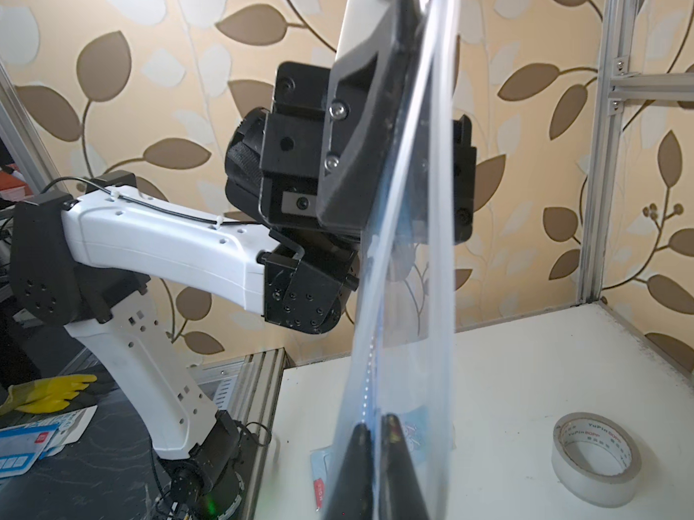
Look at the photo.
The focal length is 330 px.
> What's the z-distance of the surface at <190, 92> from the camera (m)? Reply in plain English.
It's about 0.592 meters away.
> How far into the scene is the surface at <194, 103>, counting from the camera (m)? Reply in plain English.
About 0.600 meters from the camera.
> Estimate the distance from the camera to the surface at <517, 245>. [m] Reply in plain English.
It's roughly 0.720 meters from the lens.
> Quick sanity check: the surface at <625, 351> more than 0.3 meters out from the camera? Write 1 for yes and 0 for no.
1
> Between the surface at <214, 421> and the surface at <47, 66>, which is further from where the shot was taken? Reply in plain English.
The more distant is the surface at <47, 66>.
